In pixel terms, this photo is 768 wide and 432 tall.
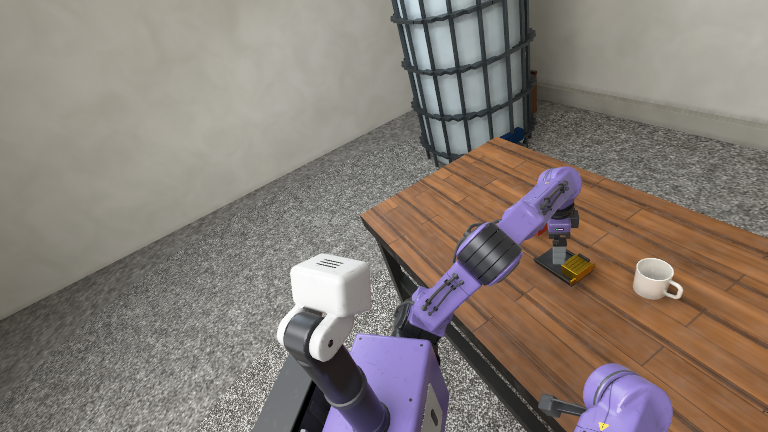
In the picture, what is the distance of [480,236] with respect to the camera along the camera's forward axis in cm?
59.1

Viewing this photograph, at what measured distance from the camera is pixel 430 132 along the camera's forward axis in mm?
3096

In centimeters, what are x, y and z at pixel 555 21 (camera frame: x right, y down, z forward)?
(160.5, -182.1, 329.1)

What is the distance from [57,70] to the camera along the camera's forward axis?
2.822 meters

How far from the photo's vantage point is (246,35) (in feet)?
10.912

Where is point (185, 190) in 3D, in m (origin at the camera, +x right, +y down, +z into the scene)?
(-2.077, -0.267, 3.679)

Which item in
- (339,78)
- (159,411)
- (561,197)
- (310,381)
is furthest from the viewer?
(339,78)

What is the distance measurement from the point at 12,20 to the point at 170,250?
2104 millimetres

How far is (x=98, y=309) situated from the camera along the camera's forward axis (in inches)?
122.04

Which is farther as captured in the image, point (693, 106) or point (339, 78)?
point (339, 78)

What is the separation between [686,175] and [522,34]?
1.498 m

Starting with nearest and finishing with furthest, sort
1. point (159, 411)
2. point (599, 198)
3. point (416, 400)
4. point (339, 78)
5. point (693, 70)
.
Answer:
point (416, 400), point (599, 198), point (159, 411), point (693, 70), point (339, 78)

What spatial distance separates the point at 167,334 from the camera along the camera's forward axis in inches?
103.16

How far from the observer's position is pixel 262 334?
2369 millimetres

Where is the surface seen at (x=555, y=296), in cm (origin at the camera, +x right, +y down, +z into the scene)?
(55.1, 25.9, 113.0)

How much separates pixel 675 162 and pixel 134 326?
4282 mm

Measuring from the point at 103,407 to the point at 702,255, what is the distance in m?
3.237

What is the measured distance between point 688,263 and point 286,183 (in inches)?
139.52

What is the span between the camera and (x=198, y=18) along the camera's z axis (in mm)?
3099

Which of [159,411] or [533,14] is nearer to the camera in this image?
[159,411]

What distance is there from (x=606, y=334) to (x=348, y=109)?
3670 millimetres

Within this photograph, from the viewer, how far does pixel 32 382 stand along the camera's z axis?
8.612 ft
